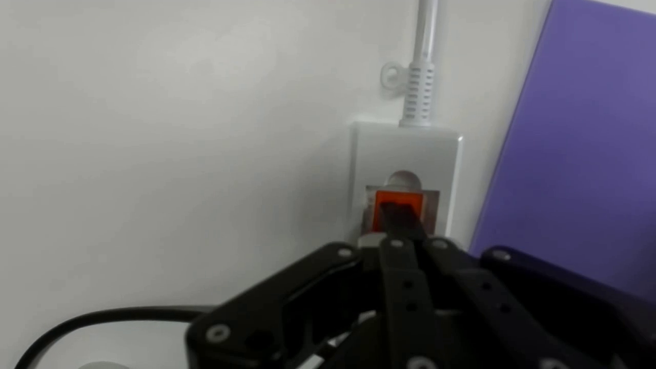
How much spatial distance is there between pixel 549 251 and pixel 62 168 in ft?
0.920

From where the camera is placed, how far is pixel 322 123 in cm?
20.3

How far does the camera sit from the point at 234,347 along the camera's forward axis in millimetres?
83

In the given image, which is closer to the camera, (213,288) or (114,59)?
(114,59)

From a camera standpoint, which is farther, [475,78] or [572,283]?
[475,78]

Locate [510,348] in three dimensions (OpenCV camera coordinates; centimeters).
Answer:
(3.6, 3.3, 7.6)

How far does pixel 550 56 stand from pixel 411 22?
72 millimetres

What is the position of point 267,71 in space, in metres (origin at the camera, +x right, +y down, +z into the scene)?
(-0.033, -0.061, 0.198)

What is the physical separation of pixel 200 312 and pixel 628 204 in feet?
0.827

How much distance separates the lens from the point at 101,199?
0.218 meters

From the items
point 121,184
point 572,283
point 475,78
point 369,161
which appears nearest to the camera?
point 572,283

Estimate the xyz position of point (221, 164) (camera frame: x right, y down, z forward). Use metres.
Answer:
(-0.061, -0.012, 0.211)

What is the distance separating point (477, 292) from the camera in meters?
0.095

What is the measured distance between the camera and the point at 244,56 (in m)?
0.197

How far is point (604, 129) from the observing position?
19.6 cm

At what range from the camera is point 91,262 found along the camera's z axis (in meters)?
0.227

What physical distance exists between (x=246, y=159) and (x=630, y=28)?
8.06 inches

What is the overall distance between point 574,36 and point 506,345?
0.176 metres

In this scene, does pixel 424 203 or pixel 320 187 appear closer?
pixel 424 203

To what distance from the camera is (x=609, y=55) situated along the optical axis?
0.616 feet

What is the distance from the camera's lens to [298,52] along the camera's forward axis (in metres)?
0.196

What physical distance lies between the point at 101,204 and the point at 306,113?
13.1 centimetres

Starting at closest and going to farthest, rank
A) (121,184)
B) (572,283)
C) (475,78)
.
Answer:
(572,283), (475,78), (121,184)
